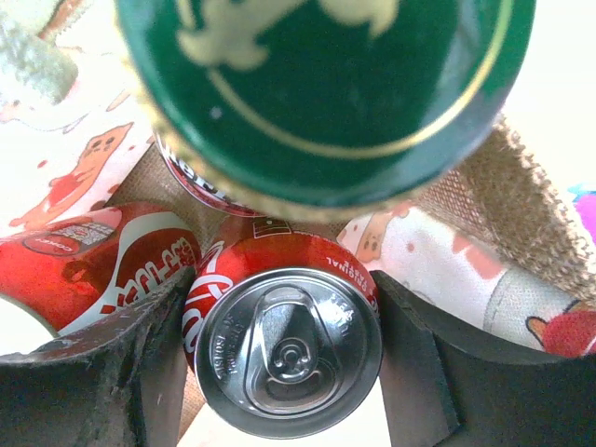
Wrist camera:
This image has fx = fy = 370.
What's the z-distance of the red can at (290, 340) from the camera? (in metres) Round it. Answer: Approximately 0.10 m
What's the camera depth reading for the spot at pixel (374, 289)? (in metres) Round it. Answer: Approximately 0.12 m
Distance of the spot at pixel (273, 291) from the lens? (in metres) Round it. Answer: Approximately 0.10 m
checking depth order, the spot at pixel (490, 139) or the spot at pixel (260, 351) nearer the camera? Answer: The spot at pixel (490, 139)
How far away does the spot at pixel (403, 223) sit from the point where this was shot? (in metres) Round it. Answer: Approximately 0.15 m
